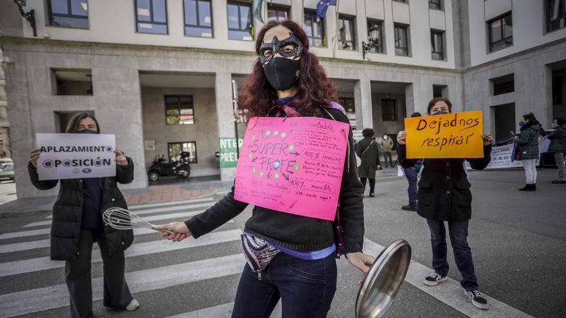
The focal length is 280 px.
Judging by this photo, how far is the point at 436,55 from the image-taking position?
20.7 meters

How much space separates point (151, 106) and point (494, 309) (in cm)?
1962

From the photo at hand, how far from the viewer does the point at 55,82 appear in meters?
12.7

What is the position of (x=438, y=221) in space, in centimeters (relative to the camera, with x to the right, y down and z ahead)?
(174, 70, 314)

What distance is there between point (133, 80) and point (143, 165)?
4.06 m

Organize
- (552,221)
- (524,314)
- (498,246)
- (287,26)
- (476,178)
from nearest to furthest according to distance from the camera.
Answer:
(287,26), (524,314), (498,246), (552,221), (476,178)

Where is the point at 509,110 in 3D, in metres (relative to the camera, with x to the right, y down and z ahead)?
(18.98, -4.04, 23.48)

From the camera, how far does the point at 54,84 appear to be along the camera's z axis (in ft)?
41.5

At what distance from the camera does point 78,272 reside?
2701mm

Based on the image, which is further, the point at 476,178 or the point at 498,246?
the point at 476,178

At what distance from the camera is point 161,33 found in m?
14.0

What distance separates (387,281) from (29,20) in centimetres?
1654

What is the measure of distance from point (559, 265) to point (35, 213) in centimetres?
1266

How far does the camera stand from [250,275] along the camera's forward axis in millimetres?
1508

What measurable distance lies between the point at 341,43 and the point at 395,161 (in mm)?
9117

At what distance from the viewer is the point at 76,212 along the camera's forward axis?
107 inches

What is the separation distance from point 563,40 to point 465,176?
19.9m

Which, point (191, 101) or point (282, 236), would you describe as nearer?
point (282, 236)

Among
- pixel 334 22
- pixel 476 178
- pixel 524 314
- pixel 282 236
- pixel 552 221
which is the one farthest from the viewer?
pixel 334 22

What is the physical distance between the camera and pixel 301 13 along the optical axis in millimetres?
16281

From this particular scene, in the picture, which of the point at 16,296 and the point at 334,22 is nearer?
the point at 16,296

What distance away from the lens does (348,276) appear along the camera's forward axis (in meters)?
3.55

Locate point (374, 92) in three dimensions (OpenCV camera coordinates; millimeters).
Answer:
(8011, -5791, 24516)
